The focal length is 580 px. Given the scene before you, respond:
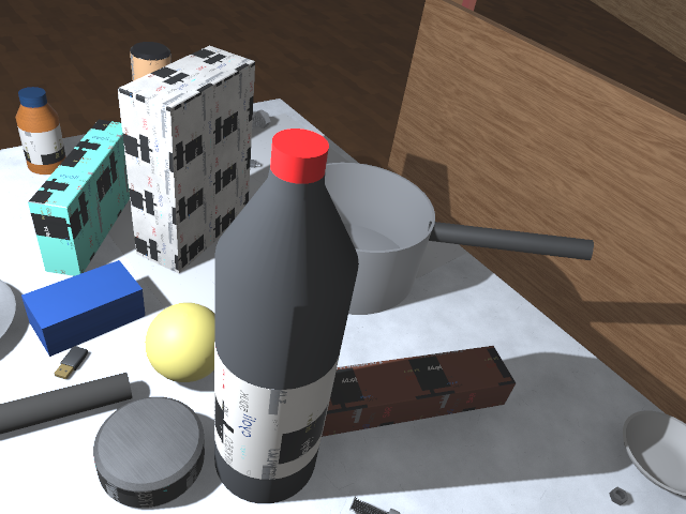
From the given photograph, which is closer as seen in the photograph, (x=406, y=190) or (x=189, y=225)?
(x=189, y=225)

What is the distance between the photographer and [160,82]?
55.8 centimetres

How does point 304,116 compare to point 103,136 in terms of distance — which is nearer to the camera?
point 103,136

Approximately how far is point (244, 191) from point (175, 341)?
0.907ft

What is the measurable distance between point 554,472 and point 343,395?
0.209 meters

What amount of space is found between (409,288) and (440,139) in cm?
59.9

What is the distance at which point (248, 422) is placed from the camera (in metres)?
0.400

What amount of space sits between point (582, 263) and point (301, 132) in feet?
2.723

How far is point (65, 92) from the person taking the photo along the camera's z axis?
2400 millimetres

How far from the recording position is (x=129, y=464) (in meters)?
0.445

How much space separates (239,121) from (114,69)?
229.2 centimetres

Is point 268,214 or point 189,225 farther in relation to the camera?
point 189,225

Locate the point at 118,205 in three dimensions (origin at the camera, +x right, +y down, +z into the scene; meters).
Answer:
(-0.276, -0.064, 0.709)

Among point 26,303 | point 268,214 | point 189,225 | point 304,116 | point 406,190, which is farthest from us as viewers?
point 304,116

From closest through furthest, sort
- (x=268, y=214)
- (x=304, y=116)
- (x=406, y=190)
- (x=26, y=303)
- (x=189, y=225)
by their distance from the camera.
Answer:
(x=268, y=214) < (x=26, y=303) < (x=189, y=225) < (x=406, y=190) < (x=304, y=116)

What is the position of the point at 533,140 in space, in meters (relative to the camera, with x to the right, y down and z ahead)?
(0.334, -0.204, 1.015)

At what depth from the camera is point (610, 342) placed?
1.014 m

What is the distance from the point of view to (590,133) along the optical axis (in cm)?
92.6

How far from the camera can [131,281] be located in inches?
22.99

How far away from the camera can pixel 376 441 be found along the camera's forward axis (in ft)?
1.742

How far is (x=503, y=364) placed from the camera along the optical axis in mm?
575

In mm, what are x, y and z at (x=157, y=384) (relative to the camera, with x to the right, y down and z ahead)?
(-175, 120, 543)

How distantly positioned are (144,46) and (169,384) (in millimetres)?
487
